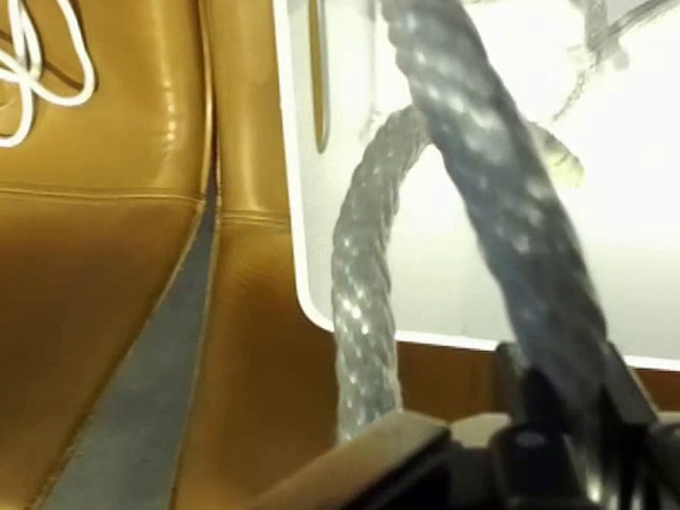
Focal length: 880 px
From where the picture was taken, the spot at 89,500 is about 66.6 centimetres away.
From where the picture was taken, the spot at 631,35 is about 53.4 centimetres away.
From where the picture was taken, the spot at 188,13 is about 59.1 centimetres away.
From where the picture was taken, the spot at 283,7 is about 42.4 centimetres away.
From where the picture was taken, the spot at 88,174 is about 65.4 centimetres away.
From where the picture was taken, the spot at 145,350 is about 79.9 centimetres away.
